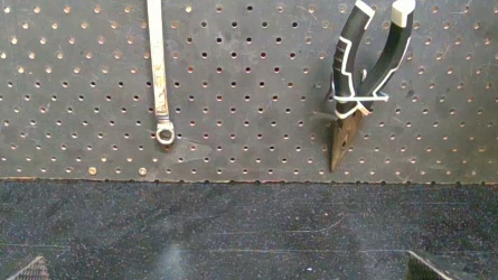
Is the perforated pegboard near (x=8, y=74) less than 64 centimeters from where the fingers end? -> yes
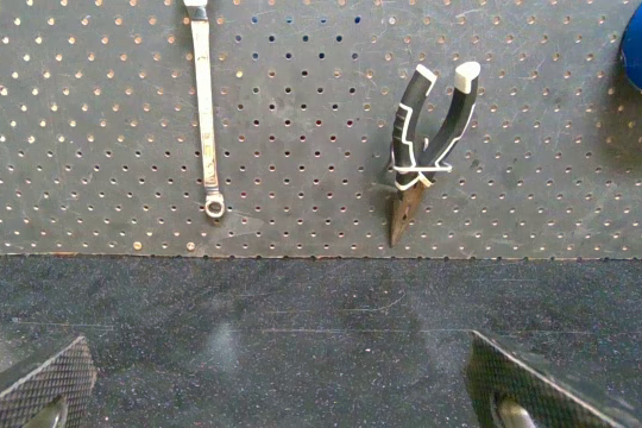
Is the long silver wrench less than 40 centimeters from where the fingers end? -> yes
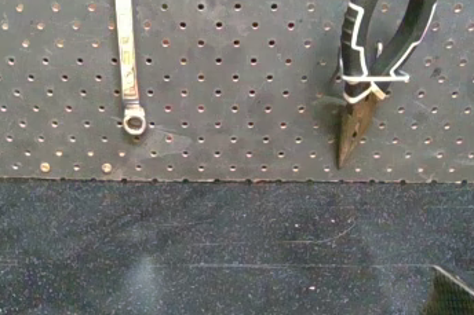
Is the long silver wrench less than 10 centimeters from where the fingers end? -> no
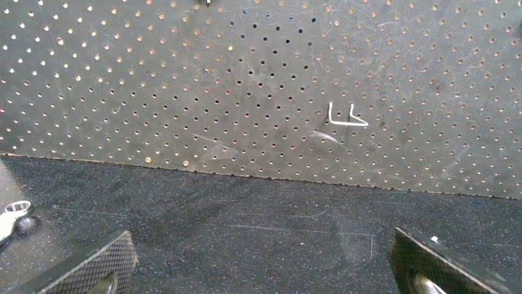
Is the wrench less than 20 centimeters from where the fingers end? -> no
